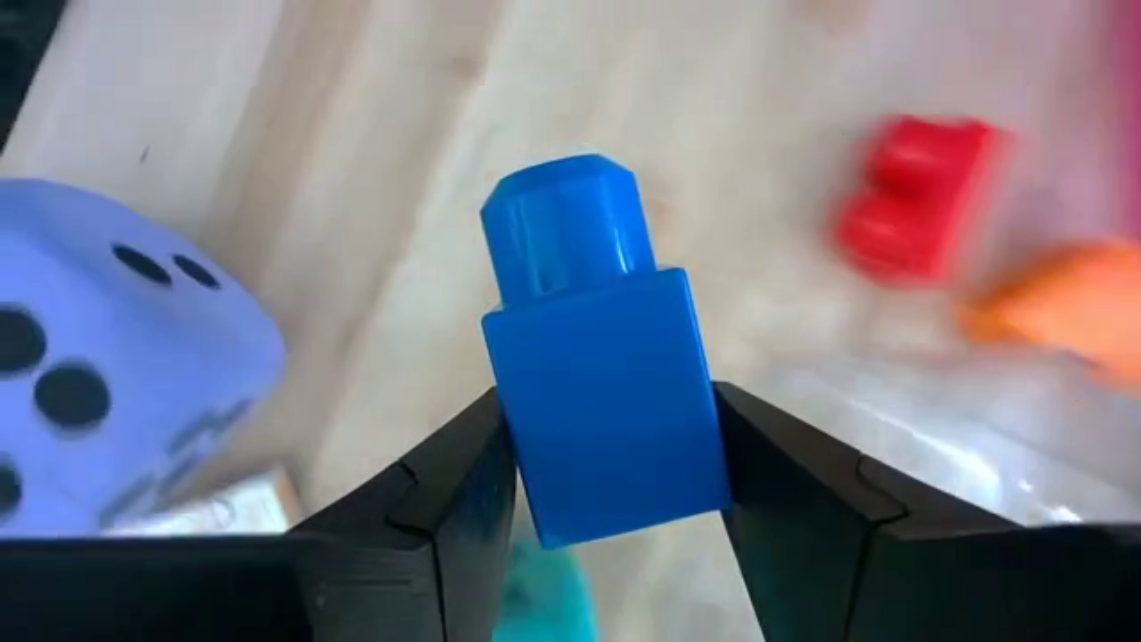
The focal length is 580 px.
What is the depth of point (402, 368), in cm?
22.3
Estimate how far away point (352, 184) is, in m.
0.218
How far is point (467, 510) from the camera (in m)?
0.070
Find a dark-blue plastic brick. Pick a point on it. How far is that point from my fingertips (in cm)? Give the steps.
Where the fingertips would meet: pixel (623, 418), depth ≈ 10.9 cm
Dark-blue plastic brick: pixel (598, 348), depth ≈ 8.5 cm
Forward = object depth - fingertip depth = 8.5 - 10.9 = -2.4 cm
Right of the fingertips ≈ -0.6 cm
Down from the fingertips ≈ -1.4 cm
Distance = sqrt(forward^2 + right^2 + down^2) = sqrt((-2.4)^2 + (-0.6)^2 + (-1.4)^2) = 2.8 cm
